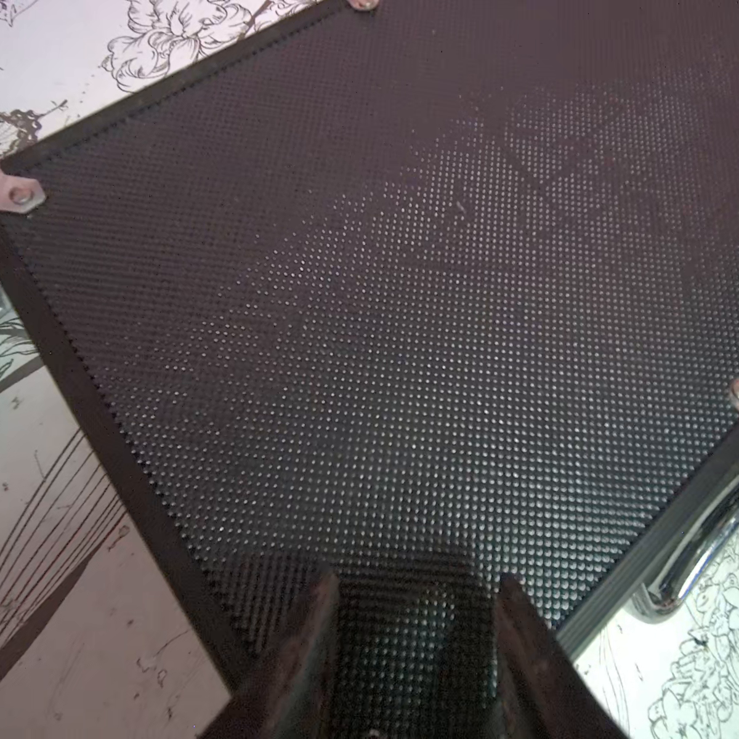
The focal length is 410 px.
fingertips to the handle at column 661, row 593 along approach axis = 3.9 centimetres
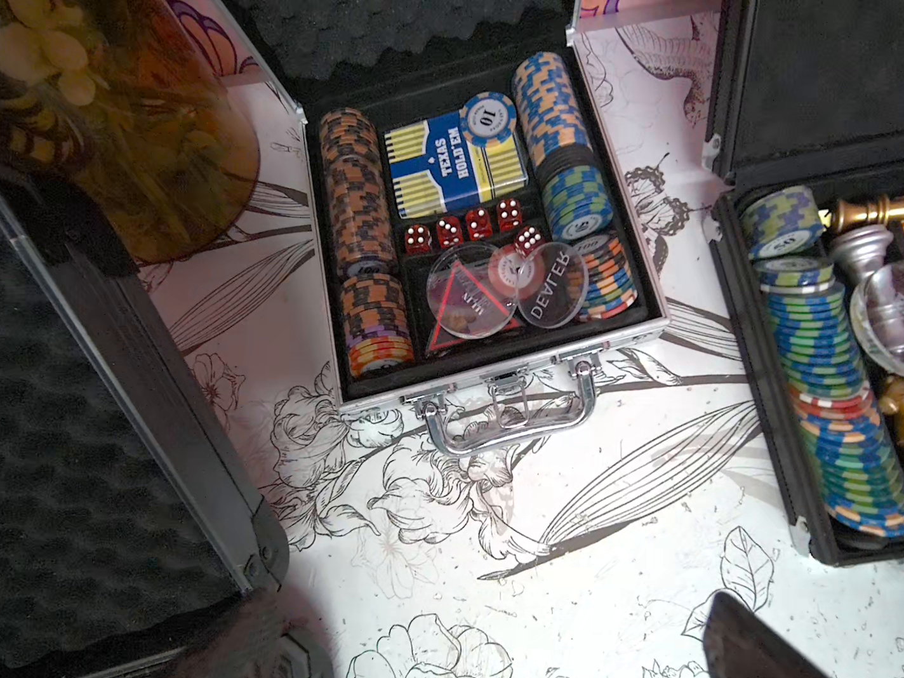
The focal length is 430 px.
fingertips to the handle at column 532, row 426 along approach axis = 15.8 centimetres
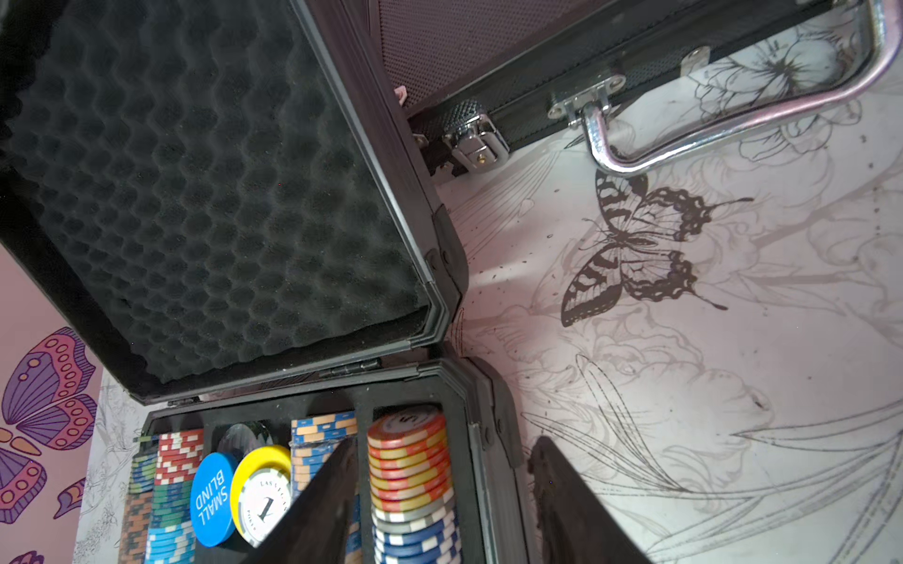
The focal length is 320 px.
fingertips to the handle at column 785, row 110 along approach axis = 8.1 centimetres
